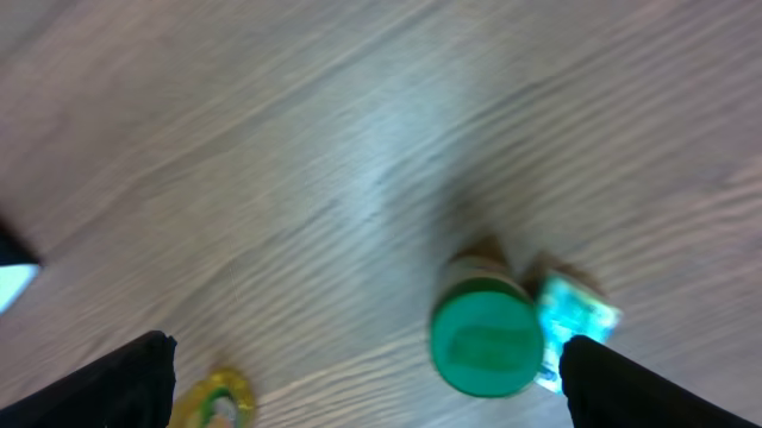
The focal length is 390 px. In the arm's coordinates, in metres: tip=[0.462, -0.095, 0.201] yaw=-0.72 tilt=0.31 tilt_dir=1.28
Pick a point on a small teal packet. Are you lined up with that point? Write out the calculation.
Small teal packet: at (575, 313)
Going straight down, the gripper lands at: (414, 220)
Offset right in the image: about 0.113 m
Offset up in the image: about -0.056 m
Image right, in the arm's axes = (cos(yaw), sin(yaw)) = (cos(-0.72), sin(-0.72)) = (0.752, -0.659)
Image up, in the arm's axes = (-sin(yaw), cos(yaw)) = (0.659, 0.752)
Move = offset right * image right + offset up * image up = 0.113 * (0.752, -0.659) + (-0.056) * (0.659, 0.752) = (0.048, -0.117) m
Target = tip + move = (0.462, -0.095) + (0.048, -0.117) = (0.510, -0.212) m
Distance to move = sqrt(0.048^2 + (-0.117)^2) = 0.126 m
Lined up (within 0.02 m)? 0.126 >= 0.02, so no
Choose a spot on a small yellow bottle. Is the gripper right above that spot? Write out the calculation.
Small yellow bottle: at (216, 406)
Going straight down, the gripper lands at: (414, 220)
Offset right in the image: about -0.155 m
Offset up in the image: about -0.155 m
Image right, in the arm's axes = (cos(yaw), sin(yaw)) = (cos(-0.72), sin(-0.72)) = (0.752, -0.659)
Image up, in the arm's axes = (-sin(yaw), cos(yaw)) = (0.659, 0.752)
Move = offset right * image right + offset up * image up = -0.155 * (0.752, -0.659) + (-0.155) * (0.659, 0.752) = (-0.219, -0.014) m
Target = tip + move = (0.462, -0.095) + (-0.219, -0.014) = (0.243, -0.109) m
Distance to move = sqrt((-0.219)^2 + (-0.014)^2) = 0.219 m
Lined up (within 0.02 m)? 0.219 >= 0.02, so no
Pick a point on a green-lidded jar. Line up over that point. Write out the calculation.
Green-lidded jar: at (485, 322)
Going straight down, the gripper lands at: (414, 220)
Offset right in the image: about 0.044 m
Offset up in the image: about -0.043 m
Image right, in the arm's axes = (cos(yaw), sin(yaw)) = (cos(-0.72), sin(-0.72)) = (0.752, -0.659)
Image up, in the arm's axes = (-sin(yaw), cos(yaw)) = (0.659, 0.752)
Move = offset right * image right + offset up * image up = 0.044 * (0.752, -0.659) + (-0.043) * (0.659, 0.752) = (0.005, -0.061) m
Target = tip + move = (0.462, -0.095) + (0.005, -0.061) = (0.467, -0.156) m
Distance to move = sqrt(0.005^2 + (-0.061)^2) = 0.061 m
Already lined up (within 0.02 m)? 0.061 >= 0.02, so no
